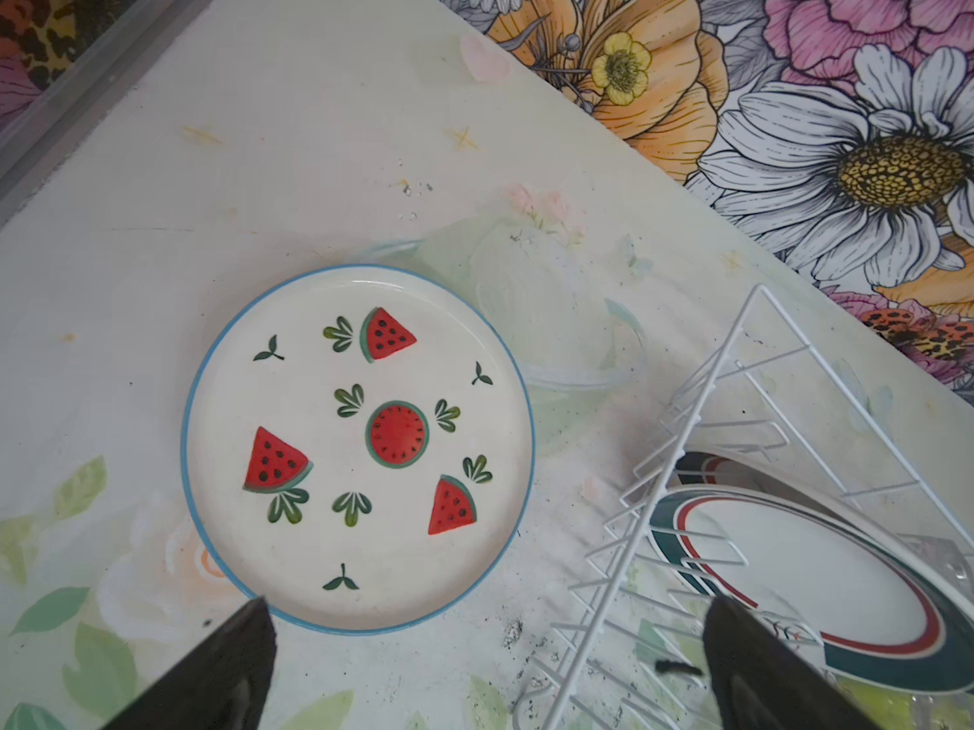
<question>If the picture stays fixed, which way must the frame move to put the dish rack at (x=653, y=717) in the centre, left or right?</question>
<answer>Right</answer>
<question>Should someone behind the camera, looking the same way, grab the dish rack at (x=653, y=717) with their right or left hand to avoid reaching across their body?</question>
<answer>Right</answer>
